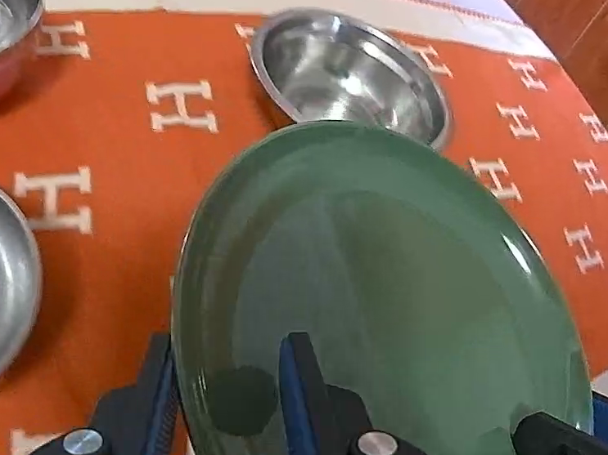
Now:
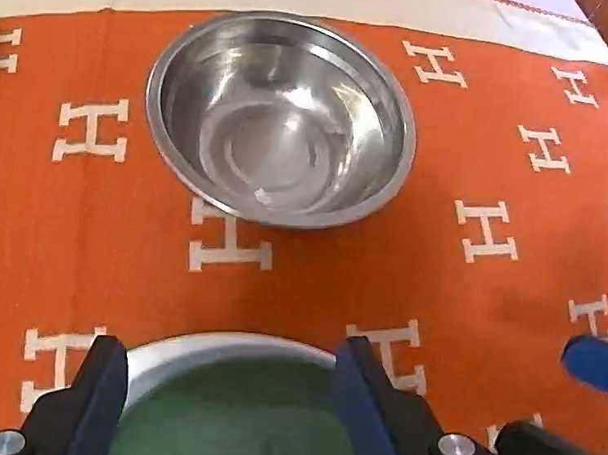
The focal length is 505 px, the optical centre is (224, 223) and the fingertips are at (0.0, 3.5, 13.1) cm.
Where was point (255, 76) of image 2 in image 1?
[314, 64]
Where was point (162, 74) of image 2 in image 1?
[260, 55]
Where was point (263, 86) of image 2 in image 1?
[320, 73]
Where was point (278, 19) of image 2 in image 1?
[329, 16]
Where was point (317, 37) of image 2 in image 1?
[361, 32]
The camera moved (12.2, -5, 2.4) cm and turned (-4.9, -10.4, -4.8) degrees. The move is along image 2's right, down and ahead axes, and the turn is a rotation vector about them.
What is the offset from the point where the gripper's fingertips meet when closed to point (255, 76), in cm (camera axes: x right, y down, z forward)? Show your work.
Match in image 1: (314, 64)
Lens distortion: small
Without the rotation = (314, 64) rotated by (4.9, 10.4, 4.8) degrees = (434, 18)
Parallax in x = 434 - 255 = 179 px
Pixels from centre = 434 - 224 = 210 px
Depth = (focal length * move right - pixels from centre * move ahead) / parallax = (505 * 12.2 - 210 * 2.4) / 179 = (6161 - 504) / 179 = 5657 / 179 = 31.6 cm
Right of the camera ~ 2.0 cm
Down from the camera ~ -9.5 cm
Offset = (right, down, depth) - fingertips = (2.0, -9.5, 31.6) - (0.0, 3.5, 13.1) = (2.0, -13.0, 18.5) cm
If I closed now, would that point be between the fingertips? no
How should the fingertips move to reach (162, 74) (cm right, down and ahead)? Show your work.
Match in image 1: (260, 55)
Lens distortion: small
Without the rotation = (260, 55) rotated by (4.9, 10.4, 4.8) degrees = (374, 7)
Parallax in x = 374 - 162 = 212 px
Pixels from centre = 374 - 224 = 150 px
Depth = (focal length * move right - pixels from centre * move ahead) / parallax = (505 * 12.2 - 150 * 2.4) / 212 = (6161 - 360) / 212 = 5801 / 212 = 27.4 cm
Right of the camera ~ -3.5 cm
Down from the camera ~ -8.4 cm
Offset = (right, down, depth) - fingertips = (-3.5, -8.4, 27.4) - (0.0, 3.5, 13.1) = (-3.5, -11.9, 14.3) cm
If I closed now, would that point be between the fingertips? no
